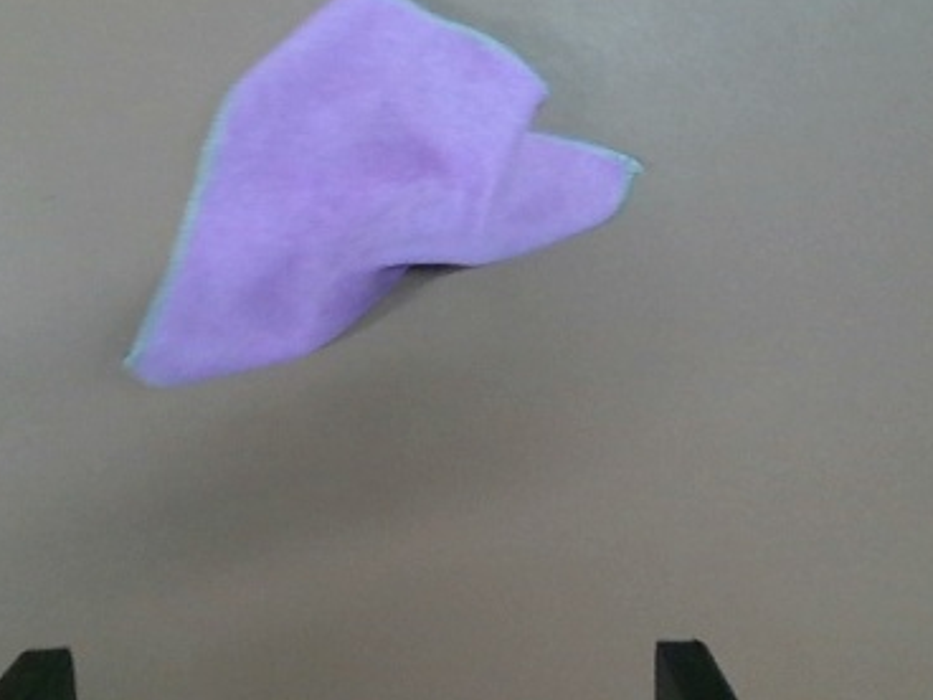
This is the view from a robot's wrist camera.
Query: How close are the fingertips to the towel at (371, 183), distance-wise, in centimeters?
Result: Approximately 34.2 centimeters
